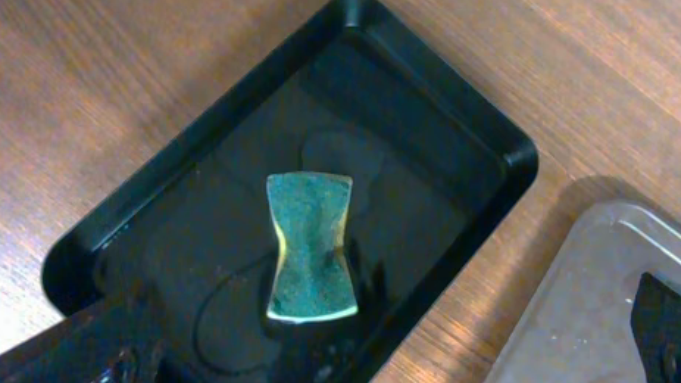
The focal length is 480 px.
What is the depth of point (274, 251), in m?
0.32
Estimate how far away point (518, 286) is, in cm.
34.4
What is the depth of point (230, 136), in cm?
33.7
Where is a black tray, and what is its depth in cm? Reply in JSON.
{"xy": [353, 105], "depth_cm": 35.9}
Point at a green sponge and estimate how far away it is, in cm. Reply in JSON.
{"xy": [308, 196], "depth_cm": 30.4}
